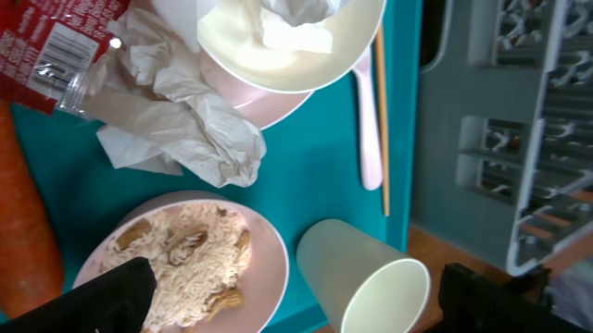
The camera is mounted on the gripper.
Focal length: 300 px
**Question:** Of the small white cup at (369, 306) and the round pale pink bowl at (264, 277), which would the gripper's fingertips have to travel a shorter distance to reach?
**Answer:** round pale pink bowl

**Question:** The orange carrot at (31, 266) doesn't move. Which way, right or left, does the small white cup at (369, 306) need to travel in the image to reach it?
**Answer:** left

**Question:** Which direction on screen, down or up, brings the round pale pink bowl at (264, 277) to the teal tray at (306, 191)?
**Answer:** up

**Question:** Direction check: does moving the teal tray at (306, 191) to the orange carrot at (31, 266) mean going left or right in the image?
**Answer:** left

**Question:** Is the small white cup at (369, 306) farther from or closer to the camera than the orange carrot at (31, 266)? State which.
**Answer:** farther

**Question:** with the teal tray at (306, 191) as reference, is the orange carrot at (31, 266) up or down in the image
**Answer:** down

